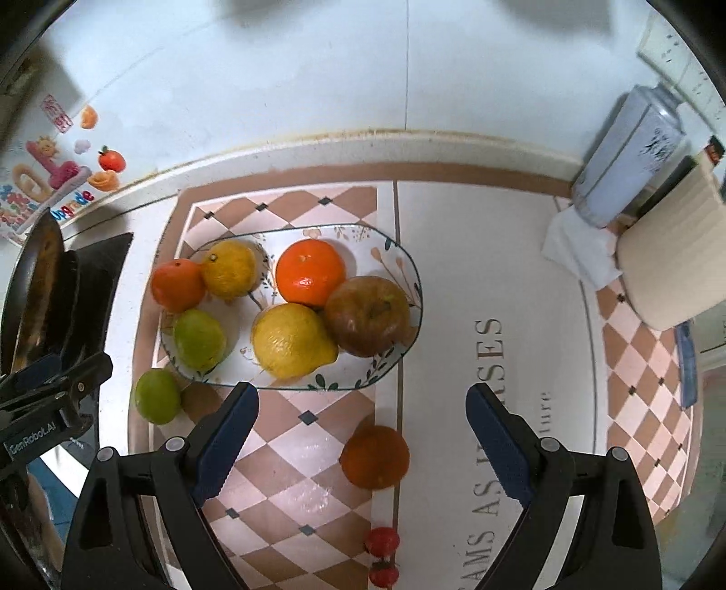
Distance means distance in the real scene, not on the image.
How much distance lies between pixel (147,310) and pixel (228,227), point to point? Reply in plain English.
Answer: Approximately 16.0 cm.
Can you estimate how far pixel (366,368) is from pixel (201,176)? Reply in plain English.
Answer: roughly 36.0 cm
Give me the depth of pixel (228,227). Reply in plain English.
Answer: About 32.1 cm.
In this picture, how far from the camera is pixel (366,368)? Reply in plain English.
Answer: Its depth is about 23.6 cm.
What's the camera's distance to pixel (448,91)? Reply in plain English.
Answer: About 22.7 cm.
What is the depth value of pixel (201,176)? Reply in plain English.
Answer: 33.4 cm or so.
